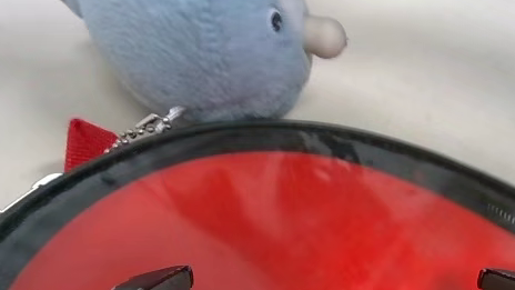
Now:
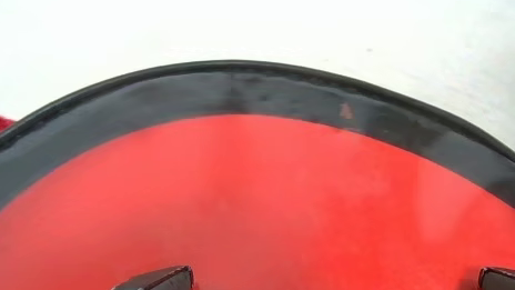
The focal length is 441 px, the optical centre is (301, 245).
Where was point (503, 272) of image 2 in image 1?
on the gripper
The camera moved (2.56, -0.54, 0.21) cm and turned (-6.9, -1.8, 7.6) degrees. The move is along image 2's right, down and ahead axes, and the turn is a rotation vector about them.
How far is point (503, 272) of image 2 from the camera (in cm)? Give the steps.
In image 1: it moves with the camera, so can't triangulate
Depth ≈ 9.8 cm
